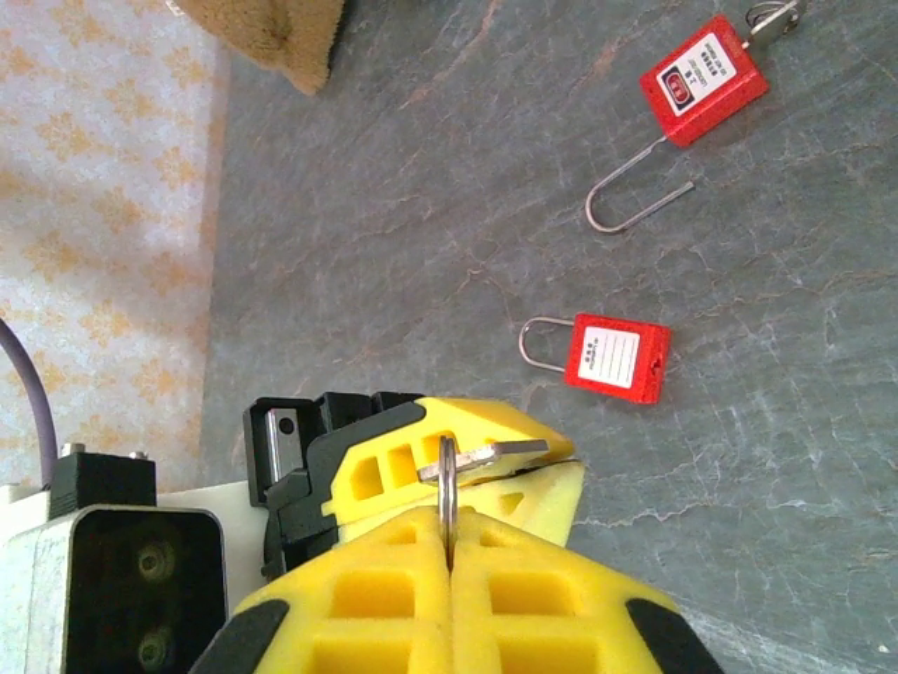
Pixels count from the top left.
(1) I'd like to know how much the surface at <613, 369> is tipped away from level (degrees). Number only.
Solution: 1
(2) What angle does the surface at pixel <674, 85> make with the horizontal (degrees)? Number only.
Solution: 1
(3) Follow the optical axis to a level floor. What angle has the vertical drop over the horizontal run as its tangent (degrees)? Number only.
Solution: 45
